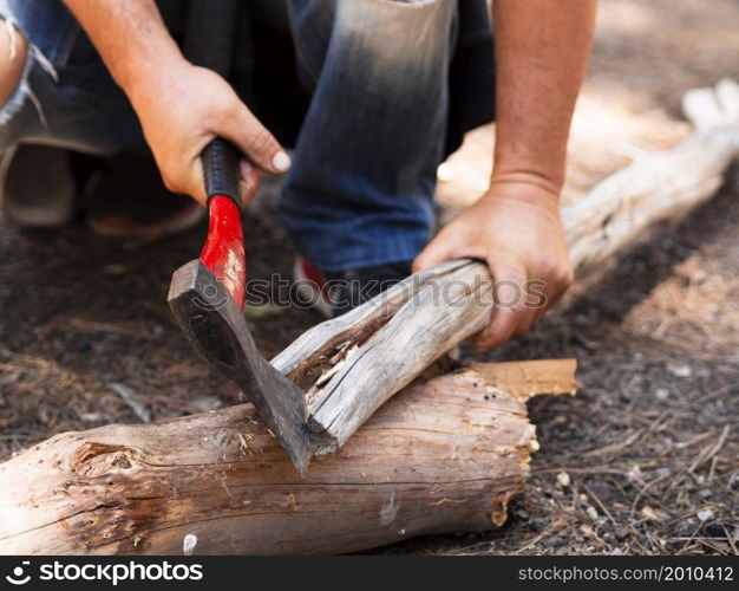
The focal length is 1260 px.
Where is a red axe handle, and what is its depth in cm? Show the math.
Pixel: (224, 219)
Edges: (217, 138), (240, 309)
Span in the image = sqrt((240 - 217)^2 + (309 - 138)^2) = 173 px
Physical span ≈ 11.7 cm
Distance from the camera = focal length * physical span / span in the image = 1260 * 11.7 / 173 = 85.2 cm
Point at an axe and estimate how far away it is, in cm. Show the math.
Pixel: (224, 316)
Edges: (205, 148), (300, 474)
Span in the image = sqrt((300 - 205)^2 + (474 - 148)^2) = 340 px
Physical span ≈ 20.5 cm
Distance from the camera = focal length * physical span / span in the image = 1260 * 20.5 / 340 = 76.0 cm
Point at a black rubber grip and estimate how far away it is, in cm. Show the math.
Pixel: (221, 170)
Edges: (216, 138), (239, 206)
Span in the image = sqrt((239 - 216)^2 + (206 - 138)^2) = 72 px
Physical span ≈ 5.0 cm
Distance from the camera = focal length * physical span / span in the image = 1260 * 5.0 / 72 = 87.5 cm
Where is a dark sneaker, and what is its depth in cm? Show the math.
Pixel: (137, 202)
Edges: (90, 190), (202, 218)
Span in the image = sqrt((202 - 90)^2 + (218 - 190)^2) = 115 px
Physical span ≈ 11.6 cm
Distance from the camera = focal length * physical span / span in the image = 1260 * 11.6 / 115 = 127.1 cm
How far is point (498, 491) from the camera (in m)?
0.880
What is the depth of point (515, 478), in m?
0.884
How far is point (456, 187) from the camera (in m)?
1.450
